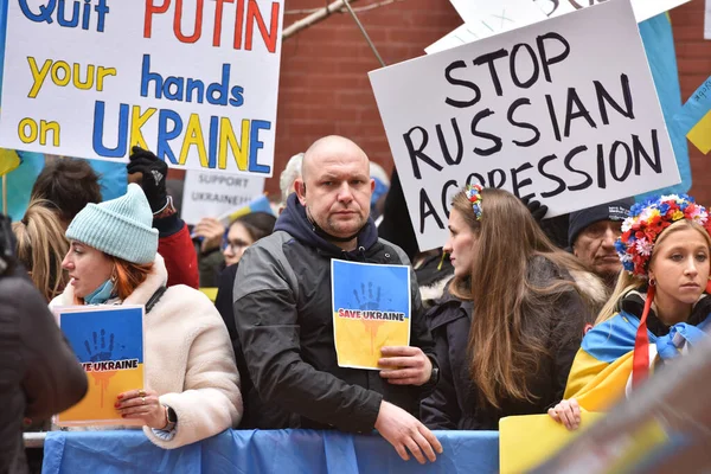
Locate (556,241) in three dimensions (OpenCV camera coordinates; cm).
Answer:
(97, 2, 881)

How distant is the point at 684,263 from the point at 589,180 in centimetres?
140

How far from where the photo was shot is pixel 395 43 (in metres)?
14.2

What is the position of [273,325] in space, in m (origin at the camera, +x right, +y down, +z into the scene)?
(-0.26, 0.28, 5.70)

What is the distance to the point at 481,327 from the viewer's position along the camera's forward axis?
6.56 meters

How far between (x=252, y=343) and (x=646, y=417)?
4173 millimetres

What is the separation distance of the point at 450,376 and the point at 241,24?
2.00 meters

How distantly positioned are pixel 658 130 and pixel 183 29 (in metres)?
2.05

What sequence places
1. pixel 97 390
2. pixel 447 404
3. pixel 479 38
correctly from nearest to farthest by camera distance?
pixel 97 390, pixel 447 404, pixel 479 38

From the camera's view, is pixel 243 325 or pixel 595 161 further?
pixel 595 161

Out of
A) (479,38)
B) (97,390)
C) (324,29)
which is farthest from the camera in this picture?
(324,29)

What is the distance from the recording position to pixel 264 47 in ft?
25.6

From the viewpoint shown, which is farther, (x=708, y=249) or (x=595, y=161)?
(x=595, y=161)

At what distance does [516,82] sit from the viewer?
25.8 feet

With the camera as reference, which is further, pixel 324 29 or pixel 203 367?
pixel 324 29

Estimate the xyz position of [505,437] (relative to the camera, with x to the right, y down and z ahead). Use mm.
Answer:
(477, 639, 5804)

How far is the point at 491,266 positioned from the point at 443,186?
3.55ft

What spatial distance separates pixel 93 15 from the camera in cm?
759

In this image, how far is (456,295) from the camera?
6.89m

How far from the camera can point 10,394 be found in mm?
3588

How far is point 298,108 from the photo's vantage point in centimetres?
1435

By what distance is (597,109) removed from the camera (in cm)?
780

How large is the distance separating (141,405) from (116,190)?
3.84 metres
